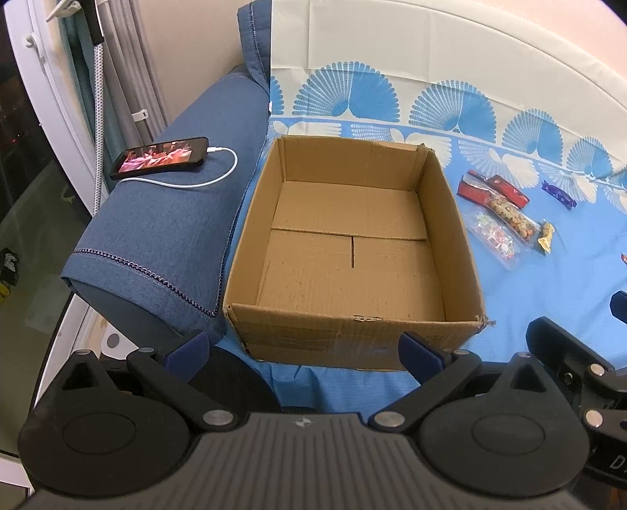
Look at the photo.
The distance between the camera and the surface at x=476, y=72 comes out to 0.555 meters.
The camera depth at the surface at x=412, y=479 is 0.040 meters.
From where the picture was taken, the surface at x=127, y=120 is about 0.685 meters away.
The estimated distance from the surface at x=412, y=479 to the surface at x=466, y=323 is 0.262 meters.
